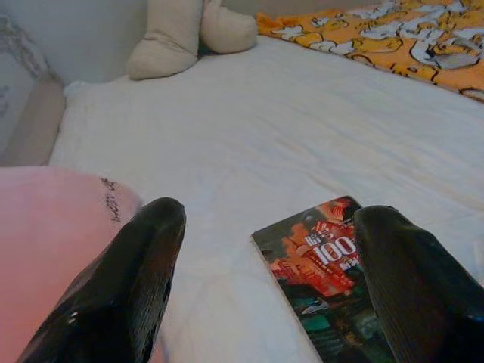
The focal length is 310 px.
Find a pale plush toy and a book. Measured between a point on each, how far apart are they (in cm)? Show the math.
Pale plush toy: at (177, 23), depth ≈ 94.1 cm
Book: at (308, 249), depth ≈ 34.6 cm
Gap across the image ≈ 63.1 cm
Depth gap = 94.1 - 34.6 = 59.5 cm
Total distance = √(gap across the image² + depth gap²) = √(63.1² + 59.5²) = 86.7 cm
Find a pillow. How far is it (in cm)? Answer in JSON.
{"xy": [61, 215], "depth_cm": 29.7}
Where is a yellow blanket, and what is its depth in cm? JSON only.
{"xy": [429, 41], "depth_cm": 78.1}
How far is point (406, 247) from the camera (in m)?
0.073
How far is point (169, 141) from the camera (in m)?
0.627
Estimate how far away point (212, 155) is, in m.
0.554
